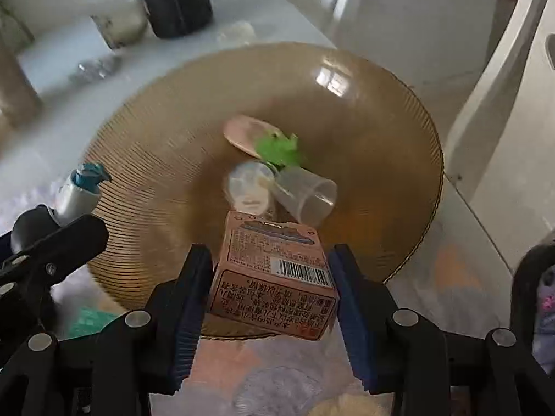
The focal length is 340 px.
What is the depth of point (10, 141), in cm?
42.2
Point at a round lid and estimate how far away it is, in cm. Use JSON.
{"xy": [249, 187], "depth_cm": 26.6}
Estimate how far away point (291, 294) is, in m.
0.10
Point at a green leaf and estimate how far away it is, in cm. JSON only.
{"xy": [278, 149], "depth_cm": 28.1}
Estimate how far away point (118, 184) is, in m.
0.26
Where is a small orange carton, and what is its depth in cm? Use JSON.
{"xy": [271, 272], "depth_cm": 10.2}
